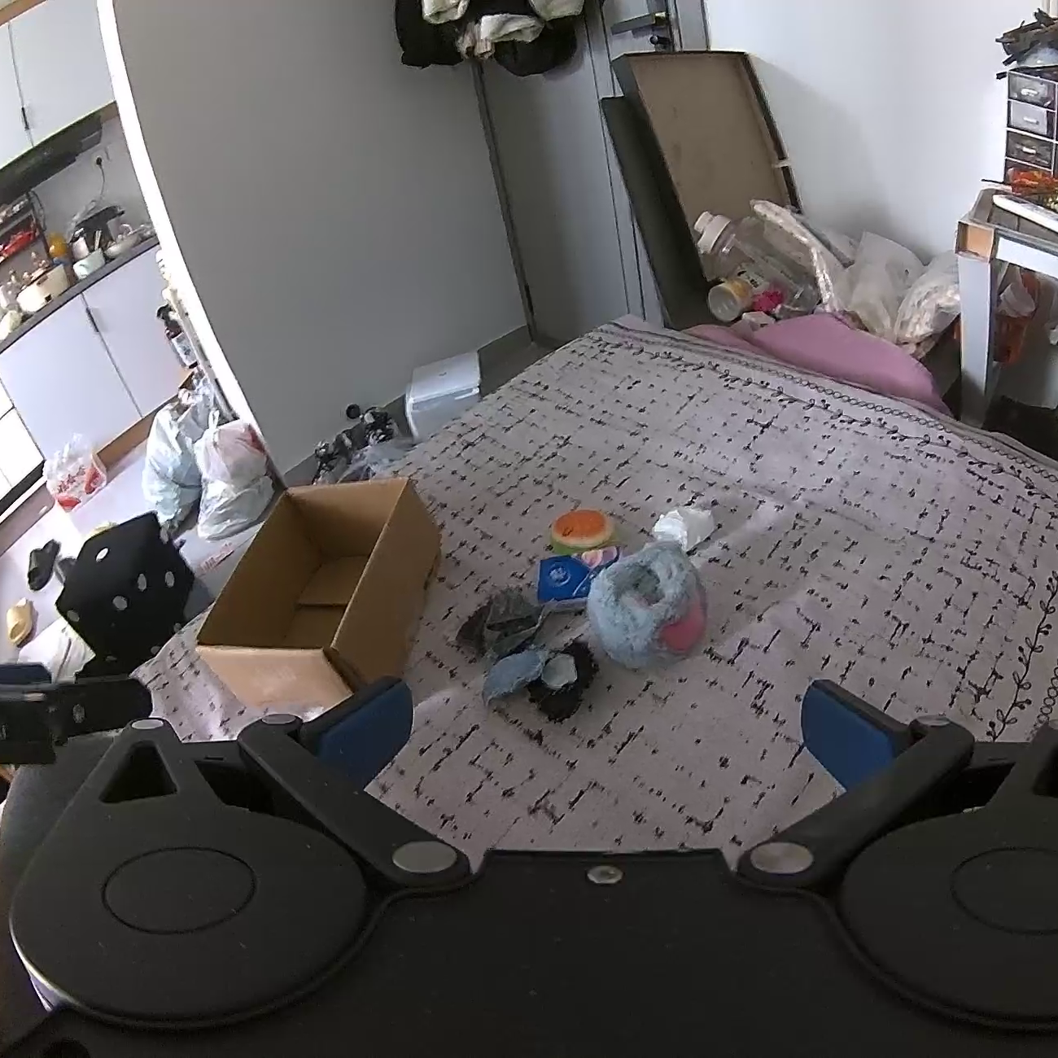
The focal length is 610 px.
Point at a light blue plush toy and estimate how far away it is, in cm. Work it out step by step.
Pixel: (644, 604)
Edges: (596, 636), (701, 583)
Apparent span = sqrt((701 - 596)**2 + (636 - 583)**2) = 118 px
True span ~ 8.0 cm
Depth = focal length * true span / apparent span = 610 * 8.0 / 118 = 41.4 cm
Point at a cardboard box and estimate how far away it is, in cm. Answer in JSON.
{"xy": [318, 611], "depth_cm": 54.5}
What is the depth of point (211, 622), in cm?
43.1
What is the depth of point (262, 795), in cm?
7.6
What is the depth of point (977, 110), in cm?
65.1
